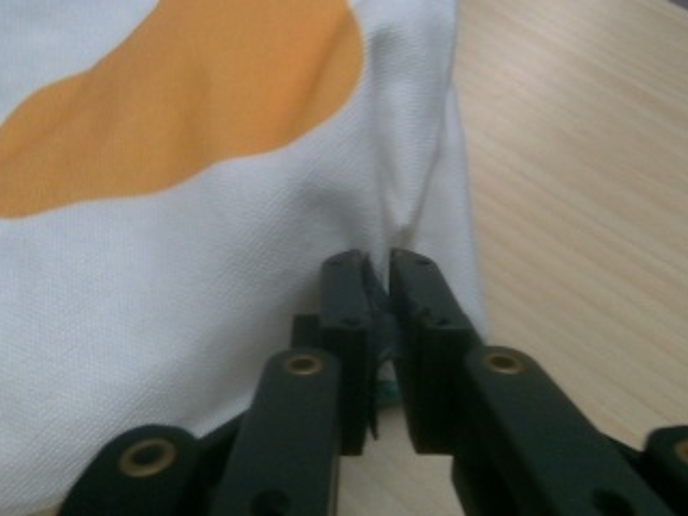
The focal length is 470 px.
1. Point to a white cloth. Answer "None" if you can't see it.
column 145, row 280
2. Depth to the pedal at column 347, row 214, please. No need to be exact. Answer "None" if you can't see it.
None
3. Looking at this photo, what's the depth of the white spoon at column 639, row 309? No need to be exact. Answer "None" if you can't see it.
None
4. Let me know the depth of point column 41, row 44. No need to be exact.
Its depth is about 0.22 m.
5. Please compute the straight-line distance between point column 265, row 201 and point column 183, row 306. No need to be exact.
The distance is about 0.05 m.
